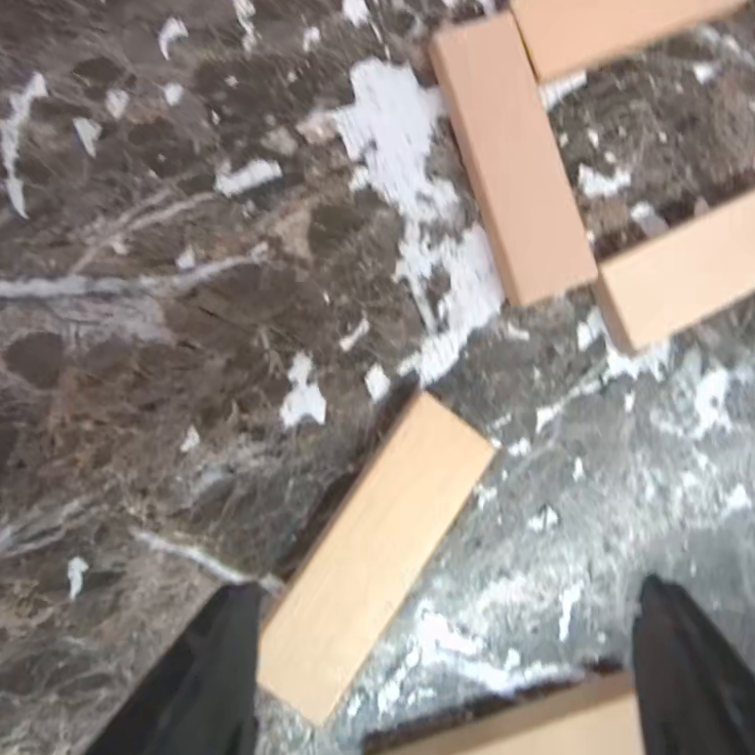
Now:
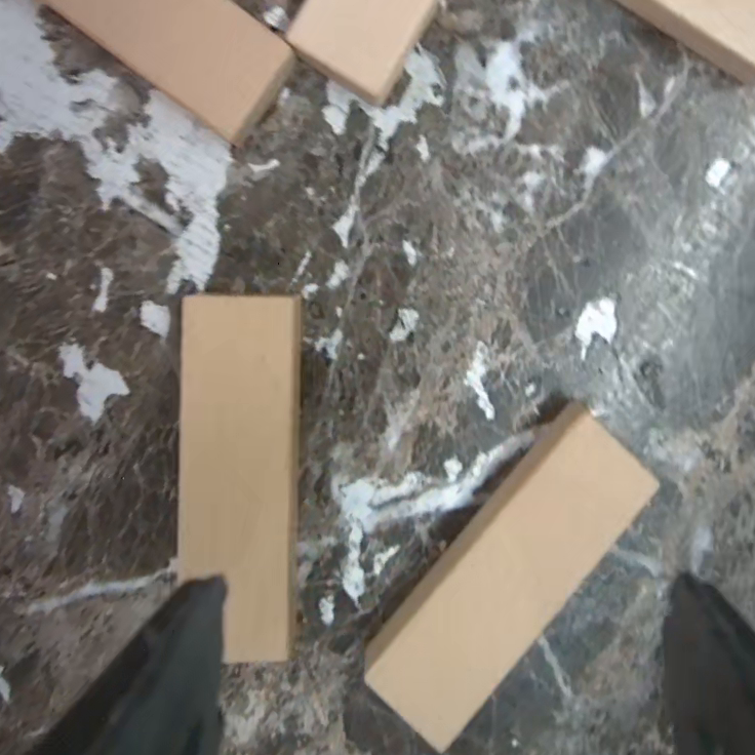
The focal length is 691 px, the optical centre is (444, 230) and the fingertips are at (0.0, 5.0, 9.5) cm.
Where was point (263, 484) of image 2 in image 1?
[391, 574]
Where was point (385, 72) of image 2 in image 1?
[648, 339]
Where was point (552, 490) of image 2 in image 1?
[584, 739]
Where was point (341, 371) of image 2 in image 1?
[478, 521]
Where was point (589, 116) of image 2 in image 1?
[751, 463]
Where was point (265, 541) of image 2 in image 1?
[367, 620]
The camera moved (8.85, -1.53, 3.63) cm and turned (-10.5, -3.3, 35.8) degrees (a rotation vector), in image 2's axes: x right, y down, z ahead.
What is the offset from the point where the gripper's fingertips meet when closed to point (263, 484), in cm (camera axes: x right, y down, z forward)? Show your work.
Match in image 1: (391, 574)
Lens distortion: small
With the camera's turn undone = (391, 574) rotated by (10.5, 3.3, -35.8) degrees = (592, 393)
Shift in x = 592 - 263 = 329 px
Pixels from centre = 592 - 444 = 148 px
Depth = (focal length · move right - pixels from centre · move ahead) / shift = (691 · 8.85 - 148 · 3.63) / 329 = (6115.35 - 537.24) / 329 = 5578.11 / 329 = 17.0 cm
Right of the camera ≈ -4.4 cm
Down from the camera ≈ 5.8 cm
Offset = (right, down, depth) - fingertips = (-4.4, 5.8, 17.0) - (0.0, 5.0, 9.5) = (-4.4, 0.8, 7.5) cm
Is that point where the fingertips would close? no
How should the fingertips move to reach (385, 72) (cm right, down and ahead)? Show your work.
Match in image 1: (648, 339)
Lens distortion: small
With the camera's turn undone = (648, 339) rotated by (10.5, 3.3, -35.8) degrees = (678, 65)
Shift in x = 678 - 385 = 293 px
Pixels from centre = 678 - 444 = 234 px
Depth = (focal length · move right - pixels from centre · move ahead) / shift = (691 · 8.85 - 234 · 3.63) / 293 = (6115.35 - 849.42) / 293 = 5265.93 / 293 = 18.0 cm
Right of the camera ≈ -1.5 cm
Down from the camera ≈ -3.9 cm
Offset = (right, down, depth) - fingertips = (-1.5, -3.9, 18.0) - (0.0, 5.0, 9.5) = (-1.5, -8.9, 8.5) cm
Is that point where the fingertips would close? no
